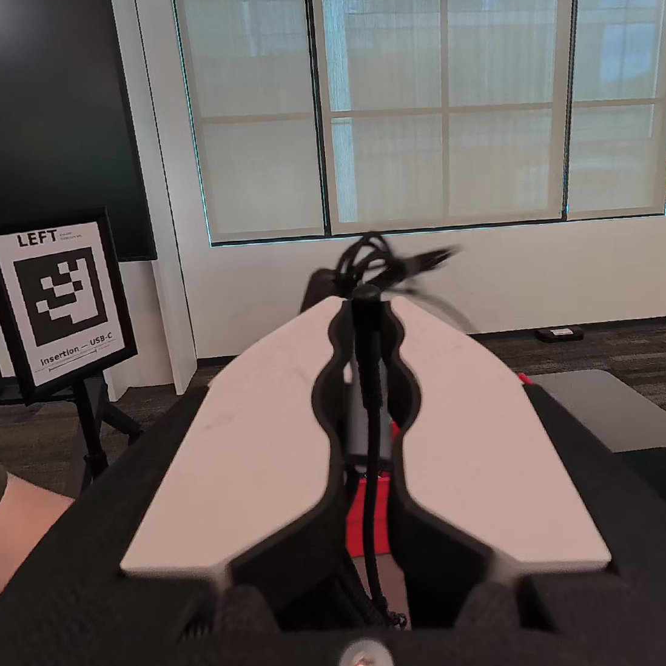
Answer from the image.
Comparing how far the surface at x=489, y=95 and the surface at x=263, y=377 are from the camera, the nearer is the surface at x=263, y=377.
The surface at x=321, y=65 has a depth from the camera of 2.80 metres.
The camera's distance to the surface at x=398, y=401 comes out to 0.10 metres.
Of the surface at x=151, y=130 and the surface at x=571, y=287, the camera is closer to the surface at x=151, y=130.
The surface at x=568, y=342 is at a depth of 3.07 metres.
